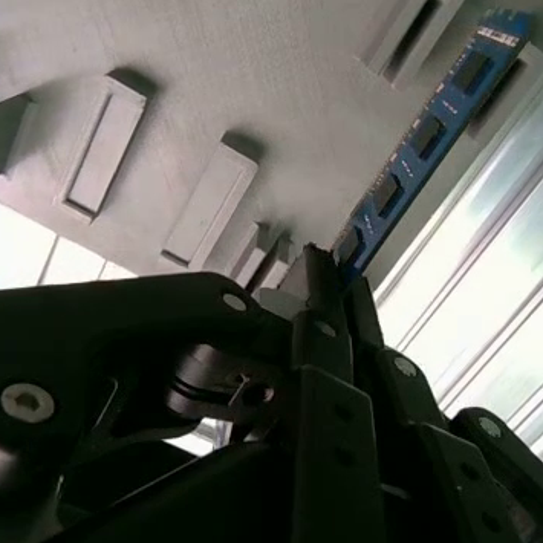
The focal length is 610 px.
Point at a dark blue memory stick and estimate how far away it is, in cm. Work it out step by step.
Location: (497, 40)
Edge pixels: (341, 274), (516, 12)
Size in the image = sqrt((516 - 341)^2 + (274 - 12)^2) = 315 px
Actual size: about 7.2 cm
Distance = focal length * actual size / size in the image = 610 * 7.2 / 315 = 13.9 cm
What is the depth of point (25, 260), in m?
0.276
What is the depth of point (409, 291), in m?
0.277
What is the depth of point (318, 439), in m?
0.085
